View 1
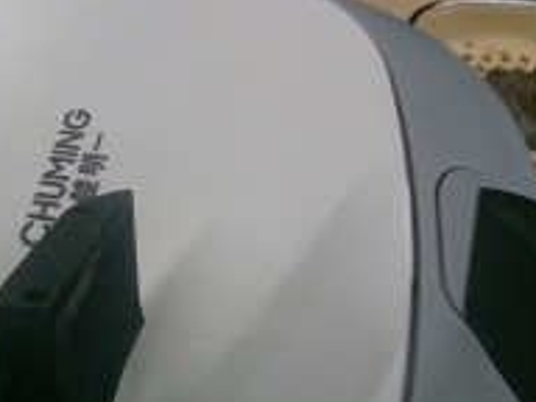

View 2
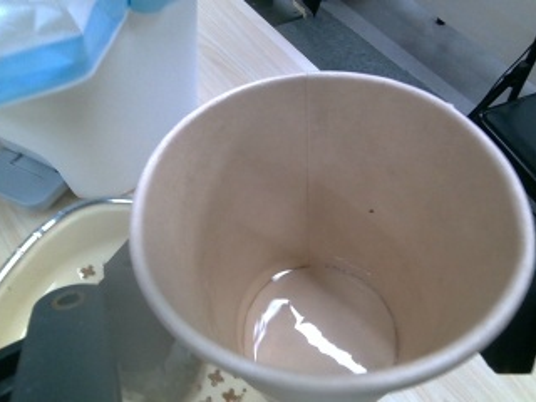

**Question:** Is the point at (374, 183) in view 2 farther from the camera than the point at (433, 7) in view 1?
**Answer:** no

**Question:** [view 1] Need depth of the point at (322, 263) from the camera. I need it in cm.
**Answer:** 14 cm

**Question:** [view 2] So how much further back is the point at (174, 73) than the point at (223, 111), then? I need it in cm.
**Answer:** 21 cm

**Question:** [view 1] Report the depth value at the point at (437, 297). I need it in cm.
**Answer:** 13 cm

